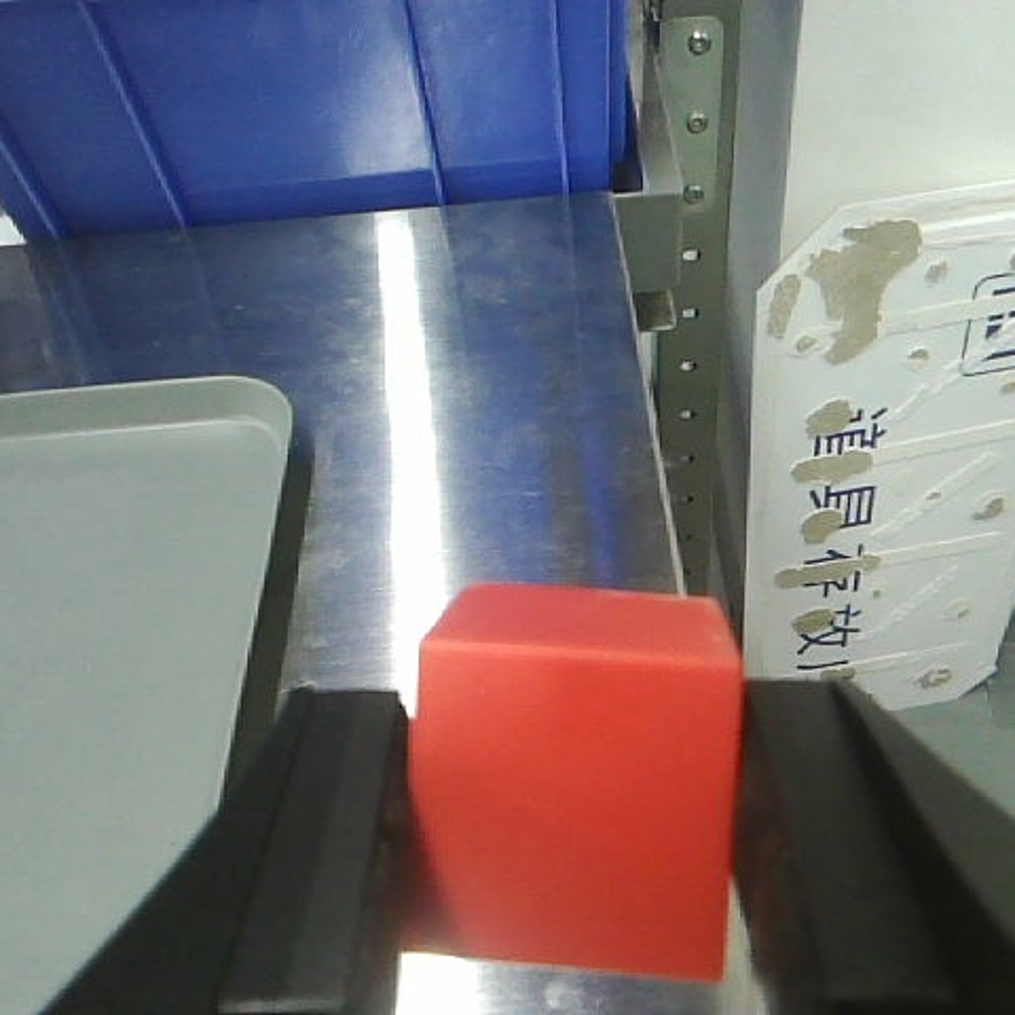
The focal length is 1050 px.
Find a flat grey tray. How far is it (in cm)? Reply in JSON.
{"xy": [64, 637], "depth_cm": 34.1}
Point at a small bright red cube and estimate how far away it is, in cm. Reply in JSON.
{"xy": [574, 764], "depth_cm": 9.8}
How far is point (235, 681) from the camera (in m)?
0.313
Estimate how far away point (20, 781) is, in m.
0.307
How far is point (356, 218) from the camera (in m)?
0.516
